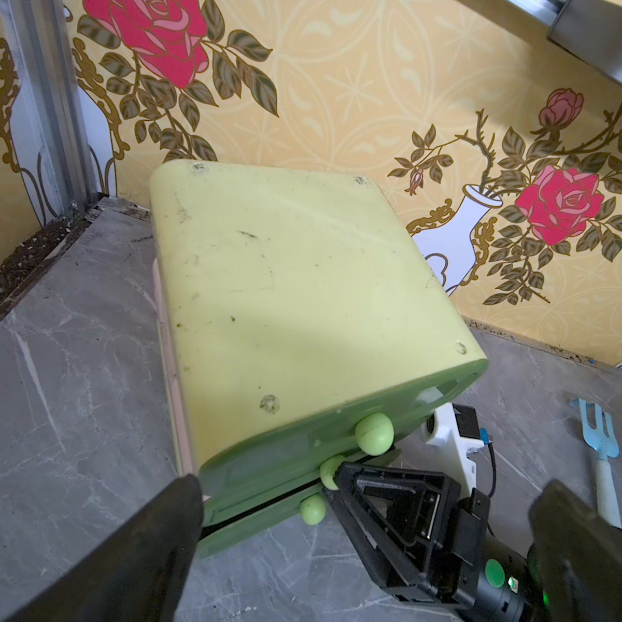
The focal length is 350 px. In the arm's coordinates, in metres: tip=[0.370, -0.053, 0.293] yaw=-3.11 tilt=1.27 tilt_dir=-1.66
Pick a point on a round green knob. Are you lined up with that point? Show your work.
Round green knob: at (376, 435)
Where the gripper would land, going straight down: (231, 608)
Error right in the image: about 0.046 m
Error up in the image: about 0.062 m
Image right, in the arm's axes = (cos(yaw), sin(yaw)) = (cos(-3.11), sin(-3.11)) = (-1.000, -0.032)
Image up, in the arm's axes = (-sin(yaw), cos(yaw)) = (0.032, -1.000)
Move = error right * image right + error up * image up = 0.046 * (-1.000, -0.032) + 0.062 * (0.032, -1.000) = (-0.044, -0.063) m
Goal = tip + move = (0.370, -0.053) + (-0.044, -0.063) = (0.326, -0.116) m
Distance to move = sqrt((-0.044)^2 + (-0.063)^2) = 0.077 m
Lined up (within 0.02 m)? 0.077 >= 0.02, so no
